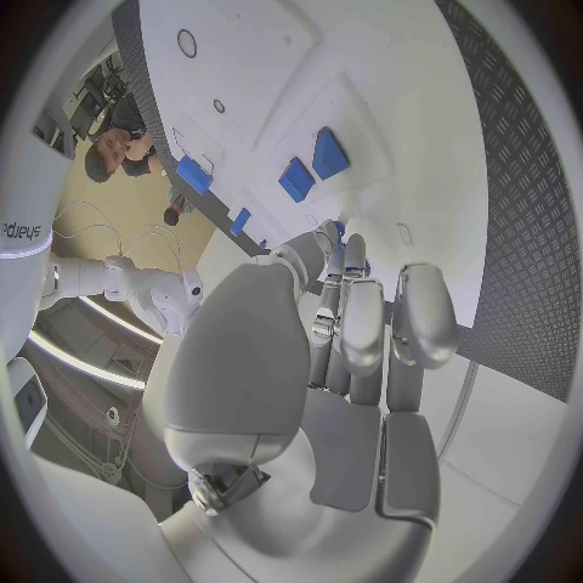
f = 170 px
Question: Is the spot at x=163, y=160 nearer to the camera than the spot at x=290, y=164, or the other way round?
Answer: the spot at x=290, y=164

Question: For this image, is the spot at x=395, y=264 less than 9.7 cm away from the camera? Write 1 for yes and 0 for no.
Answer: 0

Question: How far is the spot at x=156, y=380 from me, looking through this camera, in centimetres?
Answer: about 109.8 cm

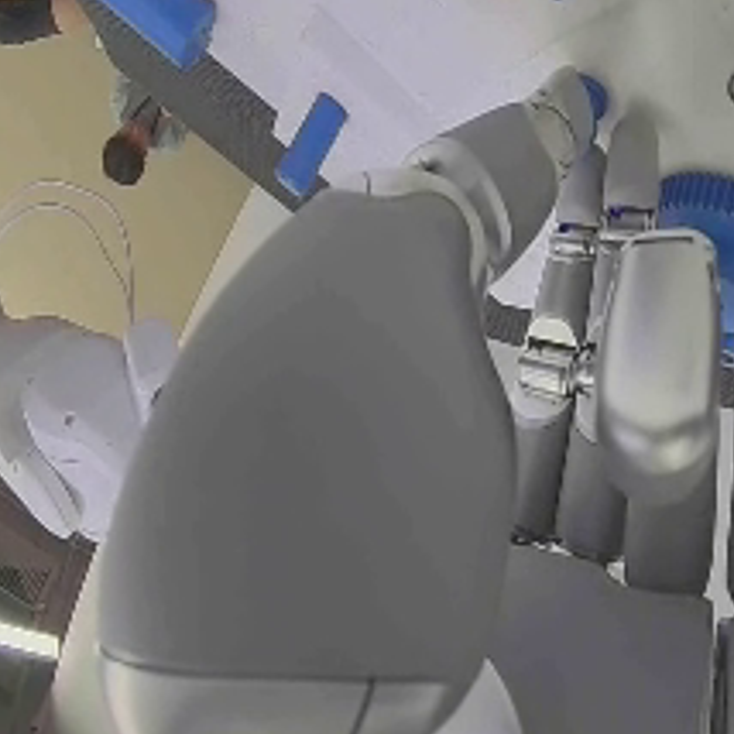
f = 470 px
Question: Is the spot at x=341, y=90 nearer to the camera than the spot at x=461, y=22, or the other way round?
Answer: the spot at x=461, y=22

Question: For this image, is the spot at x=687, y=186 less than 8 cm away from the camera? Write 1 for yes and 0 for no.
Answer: 0

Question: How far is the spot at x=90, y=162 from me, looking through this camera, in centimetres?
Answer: about 201.7 cm

